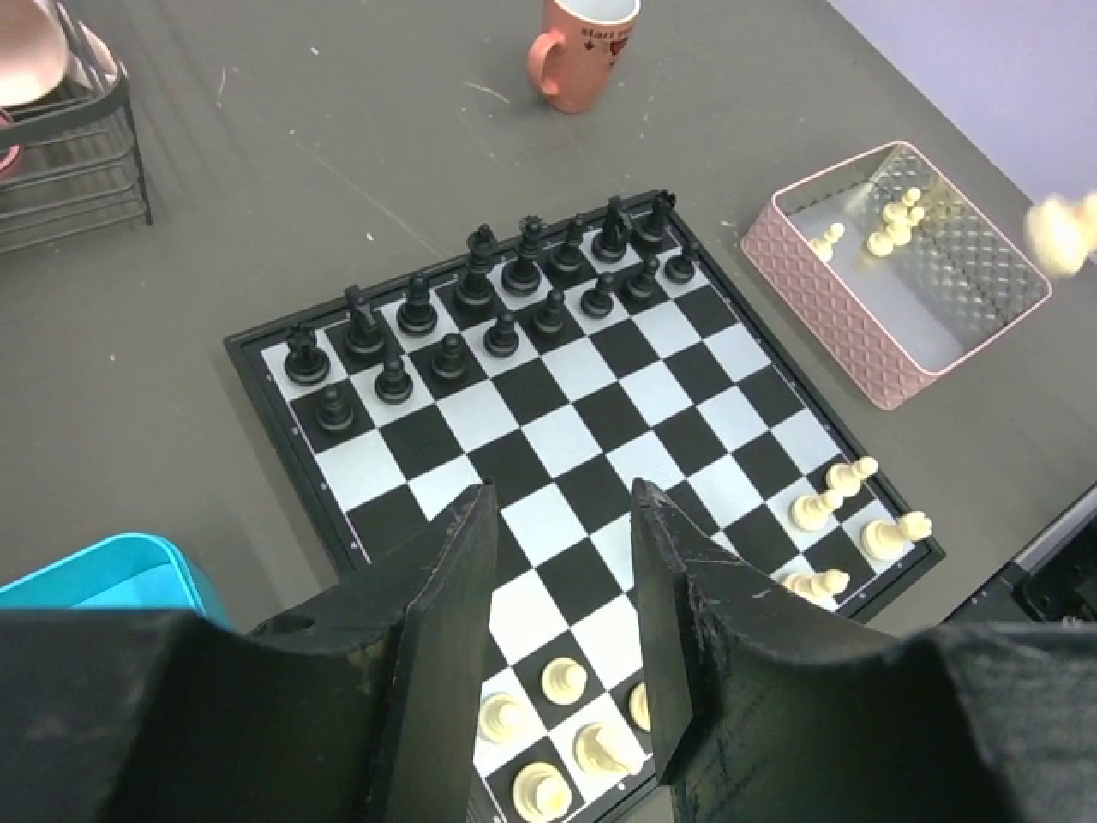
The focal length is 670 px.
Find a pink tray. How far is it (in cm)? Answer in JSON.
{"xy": [900, 318], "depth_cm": 51.7}
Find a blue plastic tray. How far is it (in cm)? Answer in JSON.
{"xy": [131, 570], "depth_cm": 31.6}
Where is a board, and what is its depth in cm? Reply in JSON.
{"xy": [676, 393], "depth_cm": 41.7}
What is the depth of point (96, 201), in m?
0.416
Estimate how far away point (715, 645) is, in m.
0.066
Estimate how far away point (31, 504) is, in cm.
33.0
